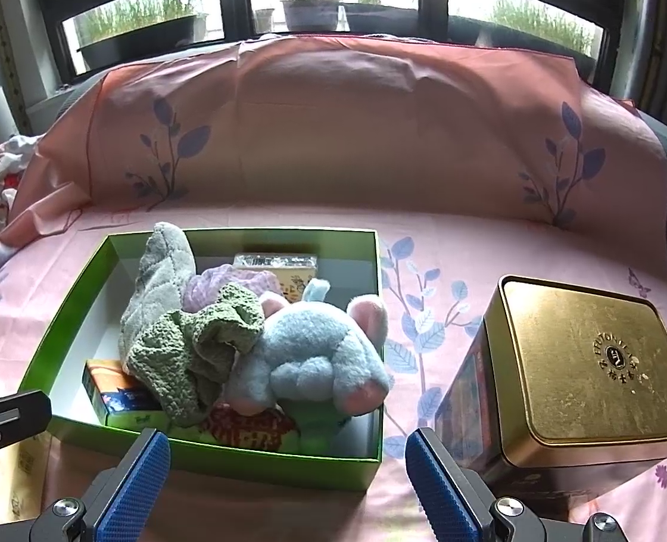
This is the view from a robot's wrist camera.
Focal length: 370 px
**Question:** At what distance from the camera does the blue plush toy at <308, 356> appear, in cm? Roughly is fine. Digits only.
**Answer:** 20

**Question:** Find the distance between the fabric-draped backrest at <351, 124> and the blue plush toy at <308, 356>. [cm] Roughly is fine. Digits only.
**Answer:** 38

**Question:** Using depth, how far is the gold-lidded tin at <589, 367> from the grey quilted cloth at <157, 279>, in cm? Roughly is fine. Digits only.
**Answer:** 29

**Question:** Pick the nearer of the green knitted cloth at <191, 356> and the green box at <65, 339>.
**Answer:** green knitted cloth

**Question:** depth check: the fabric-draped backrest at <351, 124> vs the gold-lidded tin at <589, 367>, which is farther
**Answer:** fabric-draped backrest

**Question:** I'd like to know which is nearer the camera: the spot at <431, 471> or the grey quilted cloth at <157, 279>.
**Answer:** spot at <431, 471>

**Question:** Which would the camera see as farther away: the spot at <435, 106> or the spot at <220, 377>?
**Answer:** spot at <435, 106>

